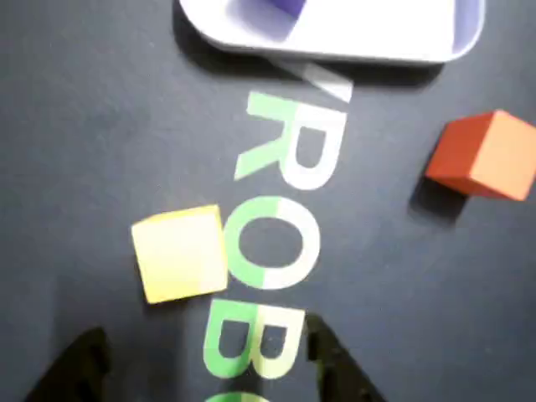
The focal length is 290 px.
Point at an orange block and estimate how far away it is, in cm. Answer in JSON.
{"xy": [486, 157], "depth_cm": 10.0}
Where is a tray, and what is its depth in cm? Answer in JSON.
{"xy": [377, 26], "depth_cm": 11.0}
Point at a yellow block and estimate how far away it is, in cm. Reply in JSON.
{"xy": [180, 251], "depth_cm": 9.0}
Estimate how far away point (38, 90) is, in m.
0.099
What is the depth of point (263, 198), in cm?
11.5
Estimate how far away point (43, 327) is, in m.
0.111
